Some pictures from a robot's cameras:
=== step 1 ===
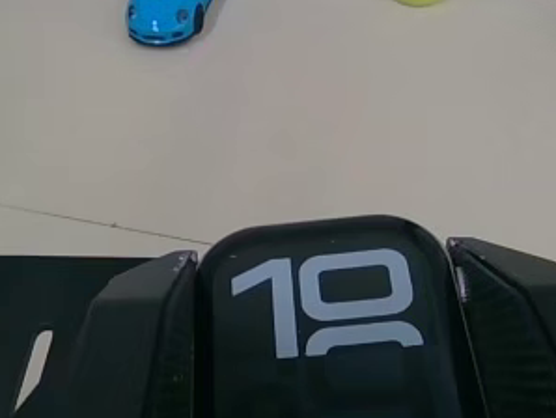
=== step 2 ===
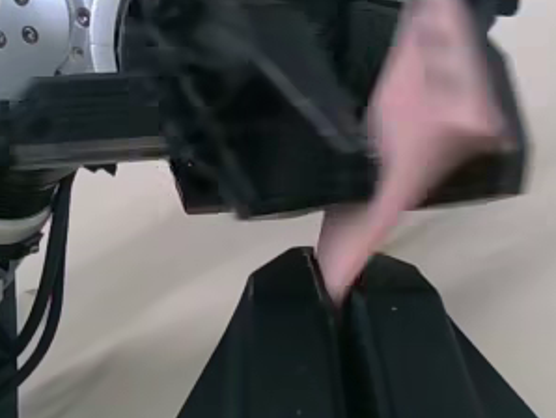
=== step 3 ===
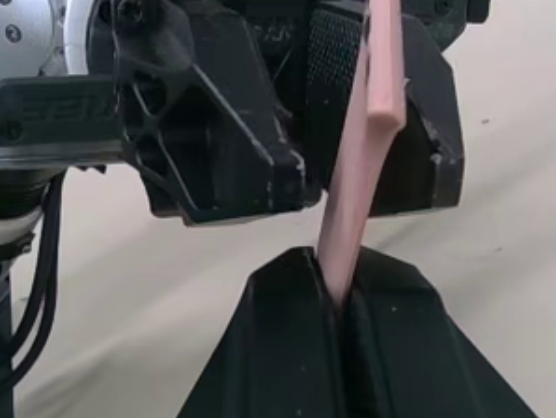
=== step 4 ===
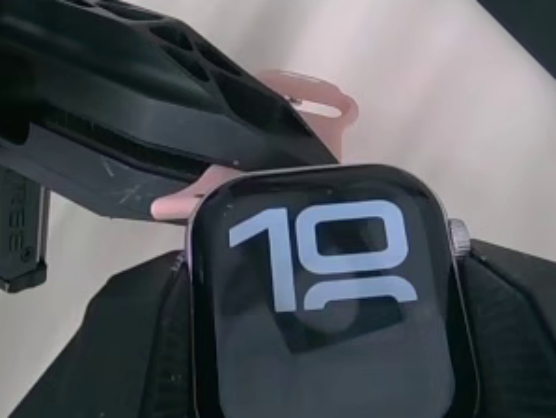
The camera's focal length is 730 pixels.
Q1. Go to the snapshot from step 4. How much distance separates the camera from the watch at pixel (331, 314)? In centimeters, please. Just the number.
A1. 9.2

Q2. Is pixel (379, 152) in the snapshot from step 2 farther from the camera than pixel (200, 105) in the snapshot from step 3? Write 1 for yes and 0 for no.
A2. 0

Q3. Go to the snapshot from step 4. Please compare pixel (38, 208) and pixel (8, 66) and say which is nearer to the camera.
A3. pixel (8, 66)

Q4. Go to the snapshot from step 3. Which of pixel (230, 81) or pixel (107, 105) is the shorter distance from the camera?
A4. pixel (230, 81)

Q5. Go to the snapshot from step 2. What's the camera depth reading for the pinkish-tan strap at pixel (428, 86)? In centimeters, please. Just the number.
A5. 8.0

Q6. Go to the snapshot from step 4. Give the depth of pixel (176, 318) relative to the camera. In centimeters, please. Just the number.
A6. 8.7

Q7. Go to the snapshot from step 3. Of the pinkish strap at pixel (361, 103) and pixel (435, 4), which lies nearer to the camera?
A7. pinkish strap at pixel (361, 103)

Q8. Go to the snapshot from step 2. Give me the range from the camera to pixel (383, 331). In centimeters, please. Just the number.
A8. 7.2

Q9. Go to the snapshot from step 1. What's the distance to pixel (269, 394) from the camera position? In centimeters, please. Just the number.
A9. 8.5

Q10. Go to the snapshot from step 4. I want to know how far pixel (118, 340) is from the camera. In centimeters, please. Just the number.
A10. 7.6

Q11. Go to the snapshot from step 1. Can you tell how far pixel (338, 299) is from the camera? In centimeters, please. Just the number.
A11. 9.0

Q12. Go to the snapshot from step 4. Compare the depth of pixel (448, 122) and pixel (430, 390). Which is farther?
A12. pixel (448, 122)

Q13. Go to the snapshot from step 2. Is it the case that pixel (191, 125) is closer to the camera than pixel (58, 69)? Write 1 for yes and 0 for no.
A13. 1

